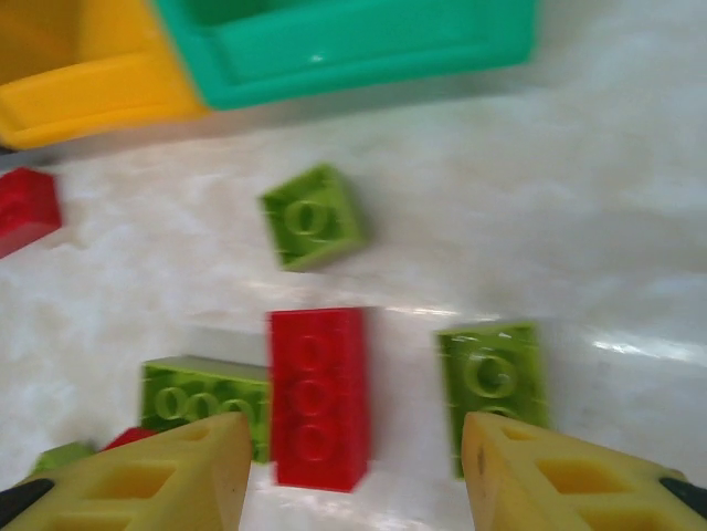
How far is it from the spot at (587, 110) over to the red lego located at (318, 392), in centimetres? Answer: 14
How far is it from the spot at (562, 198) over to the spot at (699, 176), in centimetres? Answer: 4
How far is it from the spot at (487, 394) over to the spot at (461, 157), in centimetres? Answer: 9
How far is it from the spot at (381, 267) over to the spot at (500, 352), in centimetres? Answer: 6
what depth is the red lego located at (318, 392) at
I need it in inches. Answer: 6
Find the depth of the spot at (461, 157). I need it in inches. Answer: 7
